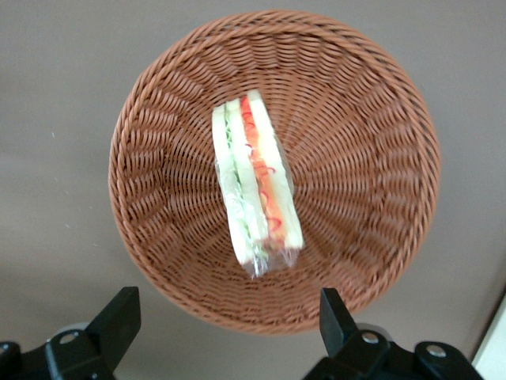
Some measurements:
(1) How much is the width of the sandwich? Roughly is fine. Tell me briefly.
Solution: It's about 5cm across.
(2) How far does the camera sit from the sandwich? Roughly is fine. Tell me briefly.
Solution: Around 22cm.
